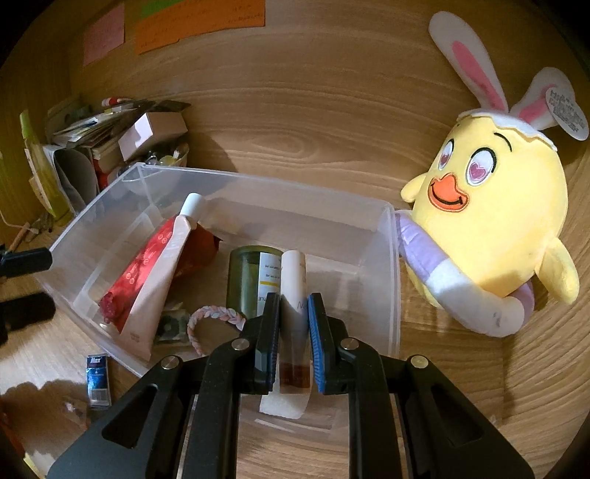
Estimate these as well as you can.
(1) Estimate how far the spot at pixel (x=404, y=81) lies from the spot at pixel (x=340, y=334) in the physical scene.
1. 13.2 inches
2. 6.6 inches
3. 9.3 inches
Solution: 3
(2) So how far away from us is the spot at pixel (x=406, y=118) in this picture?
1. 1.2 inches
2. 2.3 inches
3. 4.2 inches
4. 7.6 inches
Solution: 4
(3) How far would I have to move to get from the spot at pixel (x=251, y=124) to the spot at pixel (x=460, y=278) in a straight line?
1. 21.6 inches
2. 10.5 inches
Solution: 2
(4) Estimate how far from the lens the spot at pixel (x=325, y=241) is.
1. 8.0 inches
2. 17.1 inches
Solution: 1
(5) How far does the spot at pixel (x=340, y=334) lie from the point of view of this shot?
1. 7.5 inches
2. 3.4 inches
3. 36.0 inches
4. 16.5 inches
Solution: 2
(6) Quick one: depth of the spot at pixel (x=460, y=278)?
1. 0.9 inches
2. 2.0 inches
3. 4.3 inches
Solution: 3
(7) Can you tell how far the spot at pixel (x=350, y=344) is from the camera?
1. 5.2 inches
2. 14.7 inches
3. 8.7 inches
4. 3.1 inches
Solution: 4
